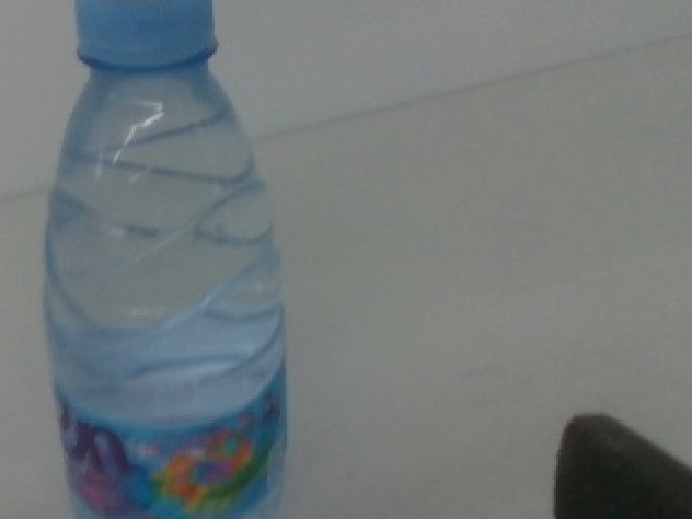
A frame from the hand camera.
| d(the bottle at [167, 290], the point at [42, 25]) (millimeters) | 261 |
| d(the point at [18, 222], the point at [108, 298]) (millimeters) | 238 |
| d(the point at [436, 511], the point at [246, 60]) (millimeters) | 278 |
